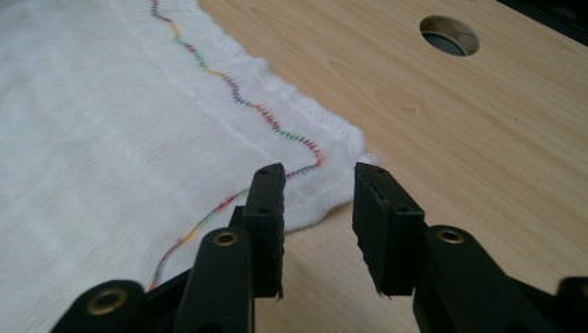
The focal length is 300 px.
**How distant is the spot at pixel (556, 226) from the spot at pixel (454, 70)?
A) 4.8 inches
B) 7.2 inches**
A)

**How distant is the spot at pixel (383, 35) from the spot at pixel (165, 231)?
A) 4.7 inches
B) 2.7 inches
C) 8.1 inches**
C)

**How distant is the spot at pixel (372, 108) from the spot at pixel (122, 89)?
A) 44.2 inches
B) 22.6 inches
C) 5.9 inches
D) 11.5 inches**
C)

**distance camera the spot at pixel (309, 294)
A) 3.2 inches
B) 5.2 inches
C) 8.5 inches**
B)

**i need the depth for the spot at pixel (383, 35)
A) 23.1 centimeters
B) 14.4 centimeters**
A)

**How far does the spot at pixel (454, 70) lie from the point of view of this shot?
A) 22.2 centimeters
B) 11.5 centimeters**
A)

